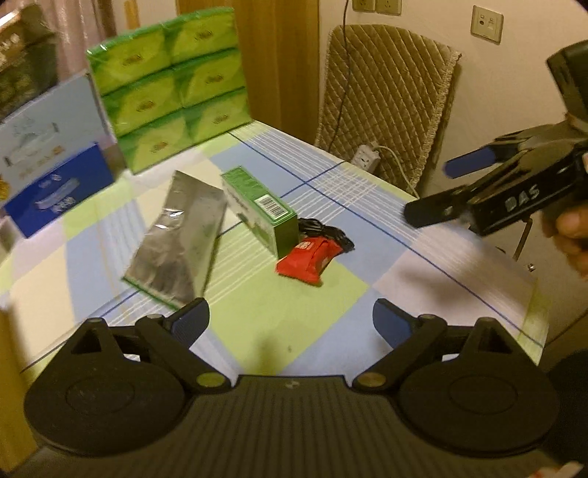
A string stretched from the surface at (318, 110) to the surface at (199, 364) would measure 108.8 centimetres.
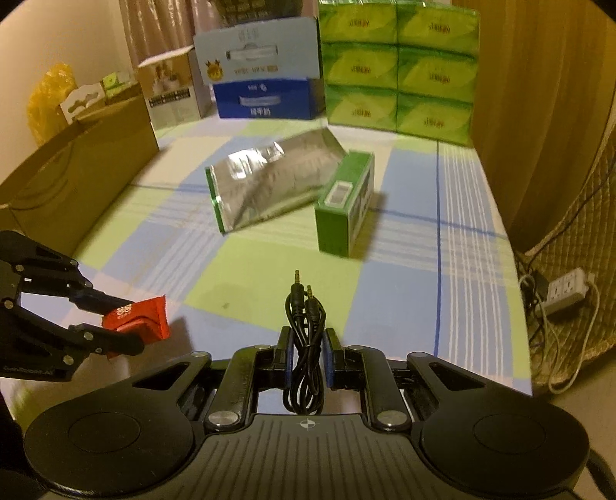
A string stretched from the surface at (161, 123) to the surface at (350, 400) would measure 72.5 centimetres.
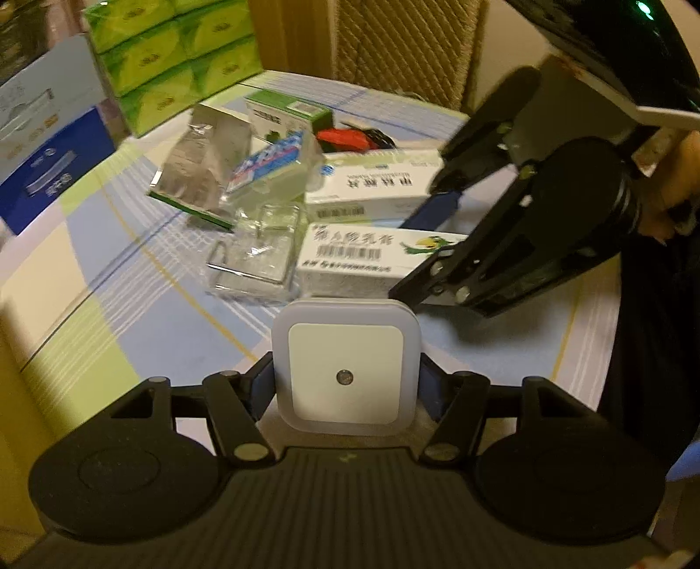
A string stretched from the surface at (284, 554) to the surface at (173, 204) would measure 27.0 centimetres.
